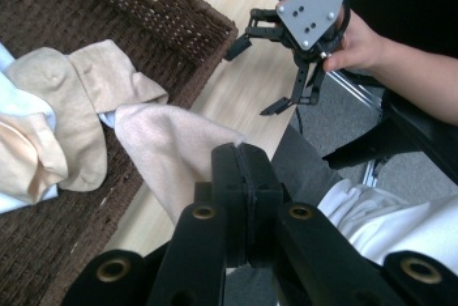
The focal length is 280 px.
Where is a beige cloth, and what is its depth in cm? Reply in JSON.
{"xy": [4, 153], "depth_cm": 26.2}
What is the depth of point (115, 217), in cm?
23.7
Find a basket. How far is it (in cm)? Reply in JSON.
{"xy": [9, 259], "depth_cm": 29.1}
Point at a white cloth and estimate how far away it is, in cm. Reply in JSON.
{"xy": [436, 228], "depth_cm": 37.1}
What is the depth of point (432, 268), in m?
0.055
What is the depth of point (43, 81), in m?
0.302
